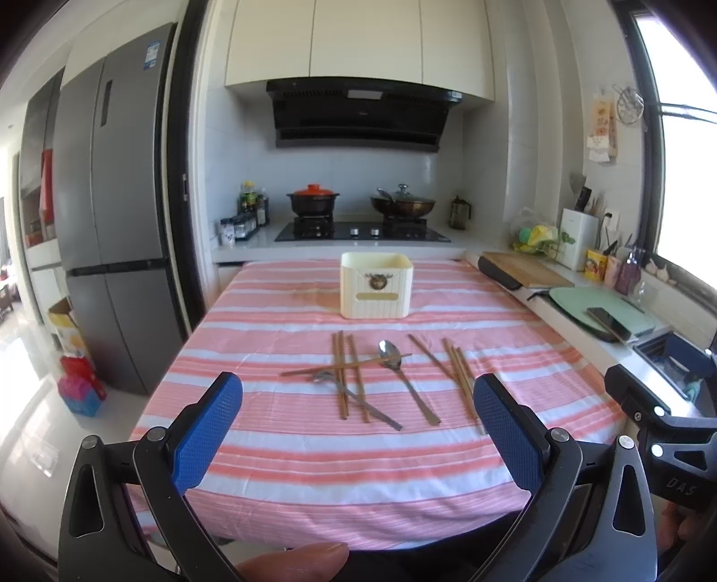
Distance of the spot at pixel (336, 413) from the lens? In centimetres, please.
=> approx. 38.0 centimetres
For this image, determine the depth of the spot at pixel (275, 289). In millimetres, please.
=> approx. 776 millimetres
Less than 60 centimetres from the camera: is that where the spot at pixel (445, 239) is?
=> no
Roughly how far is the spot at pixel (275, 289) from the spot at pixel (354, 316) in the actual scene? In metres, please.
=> approx. 0.277 metres
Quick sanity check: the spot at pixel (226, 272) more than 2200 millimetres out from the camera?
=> no
